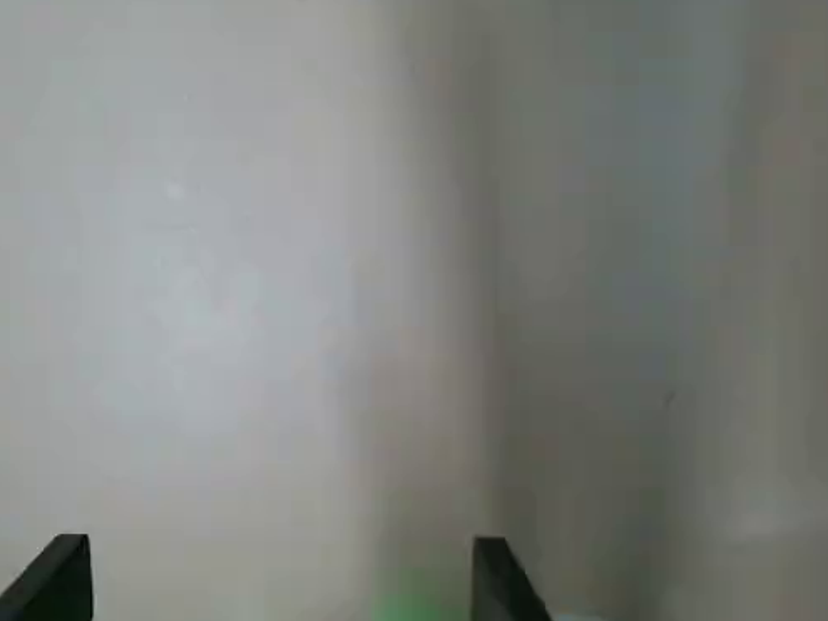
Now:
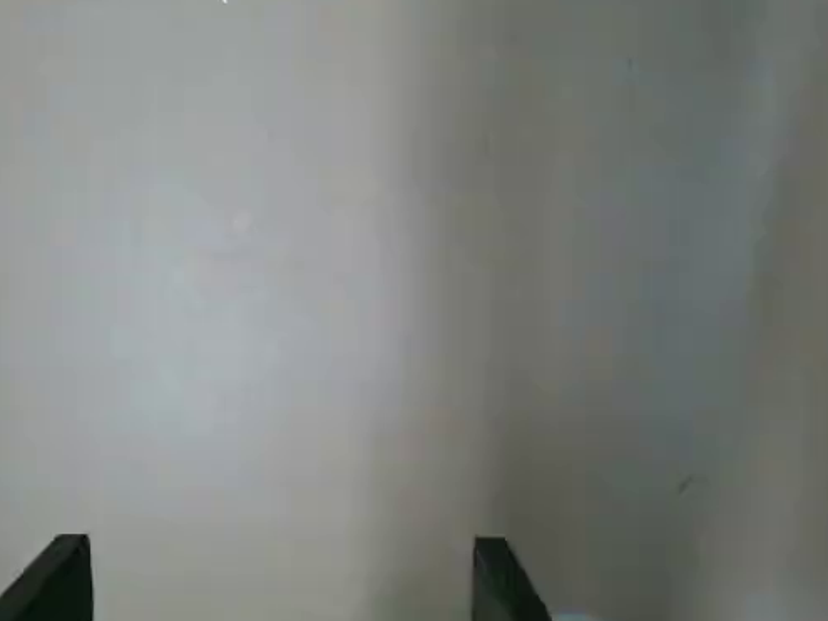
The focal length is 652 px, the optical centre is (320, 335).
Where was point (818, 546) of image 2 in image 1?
[816, 440]
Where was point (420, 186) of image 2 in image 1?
[350, 129]
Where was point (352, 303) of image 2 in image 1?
[300, 260]
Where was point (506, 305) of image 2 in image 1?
[458, 239]
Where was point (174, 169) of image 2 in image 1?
[98, 150]
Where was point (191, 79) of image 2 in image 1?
[97, 54]
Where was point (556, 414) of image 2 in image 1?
[527, 343]
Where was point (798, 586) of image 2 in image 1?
[800, 482]
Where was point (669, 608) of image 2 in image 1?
[671, 521]
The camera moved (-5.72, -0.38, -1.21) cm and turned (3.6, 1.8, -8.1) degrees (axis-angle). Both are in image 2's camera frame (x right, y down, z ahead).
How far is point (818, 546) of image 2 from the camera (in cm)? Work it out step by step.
Same point in image 1: (816, 440)
Lens distortion: small
With the camera's turn undone = (816, 440) rotated by (-3.6, -1.8, 8.1) degrees = (769, 547)
Shift in x = 769 − 818 = -49 px
Pixels from centre = 769 − 320 = 449 px
Depth = (focal length × move right − pixels from centre × move ahead) ÷ shift = (652 × (-5.72) − 449 × (-1.21)) ÷ (-49) = (-3729.44 − (-543.29)) ÷ (-49) = -3186.15 ÷ (-49) = 65.0 cm
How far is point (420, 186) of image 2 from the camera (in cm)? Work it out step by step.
Same point in image 1: (350, 129)
Lens distortion: small
With the camera's turn undone = (350, 129) rotated by (-3.6, -1.8, 8.1) degrees = (355, 178)
Shift in x = 355 − 420 = -65 px
Pixels from centre = 355 − 320 = 35 px
Depth = (focal length × move right − pixels from centre × move ahead) ÷ shift = (652 × (-5.72) − 35 × (-1.21)) ÷ (-65) = (-3729.44 − (-42.35)) ÷ (-65) = -3687.09 ÷ (-65) = 56.7 cm
